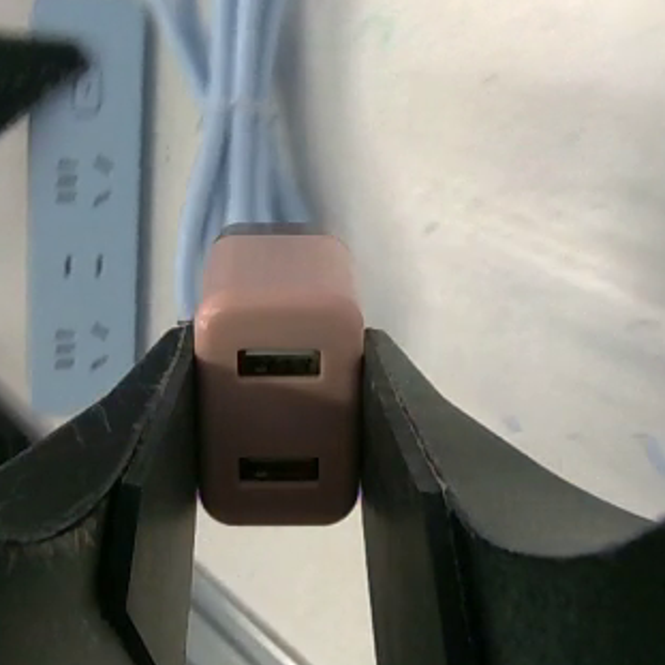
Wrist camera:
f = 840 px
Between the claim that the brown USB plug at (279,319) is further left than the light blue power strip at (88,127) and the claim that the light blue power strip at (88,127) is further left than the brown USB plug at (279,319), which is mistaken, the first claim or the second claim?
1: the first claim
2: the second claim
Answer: 1: the first claim
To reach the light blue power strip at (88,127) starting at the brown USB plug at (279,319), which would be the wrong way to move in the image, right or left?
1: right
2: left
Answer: 1: right
